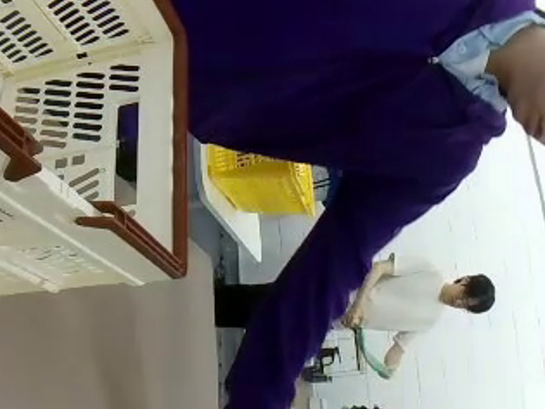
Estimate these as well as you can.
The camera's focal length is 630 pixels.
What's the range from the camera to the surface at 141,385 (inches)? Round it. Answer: 30 in.
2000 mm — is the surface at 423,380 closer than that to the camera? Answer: No.
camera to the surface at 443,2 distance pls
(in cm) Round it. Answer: 70 cm.
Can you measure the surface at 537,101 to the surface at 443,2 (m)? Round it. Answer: 0.16 m.
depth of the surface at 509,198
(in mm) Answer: 3323 mm.
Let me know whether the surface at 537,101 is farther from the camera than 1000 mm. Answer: No.
